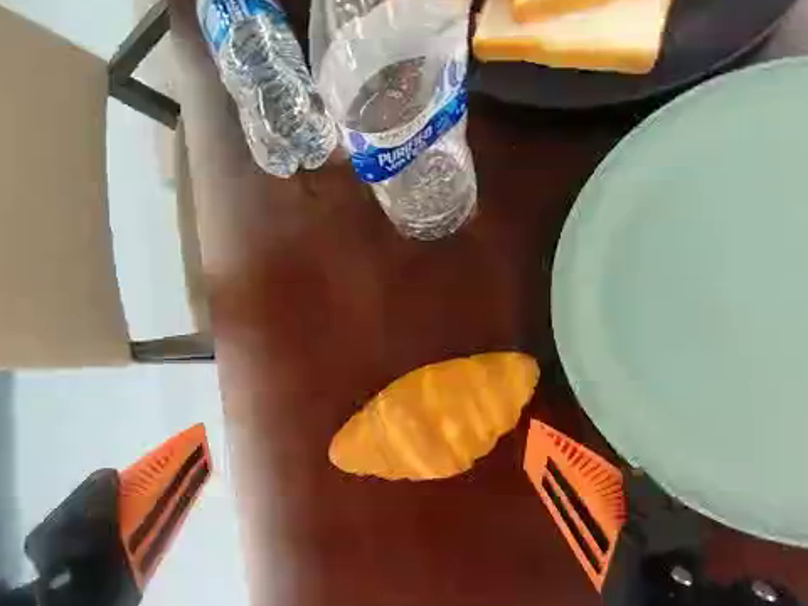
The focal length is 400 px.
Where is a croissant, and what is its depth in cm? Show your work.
Pixel: (436, 419)
Endpoints: (328, 448), (530, 398)
Size in the image = √((530 - 328)² + (448 - 398)²) = 208 px
True size ≈ 13.0 cm
Depth = focal length · true size / size in the image = 400 · 13.0 / 208 = 25.0 cm
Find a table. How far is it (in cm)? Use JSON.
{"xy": [335, 574], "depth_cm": 28.4}
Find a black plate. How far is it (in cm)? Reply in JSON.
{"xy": [736, 19], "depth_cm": 22.2}
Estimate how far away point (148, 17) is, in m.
0.593
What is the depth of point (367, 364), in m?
0.288
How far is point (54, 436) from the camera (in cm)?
138.7
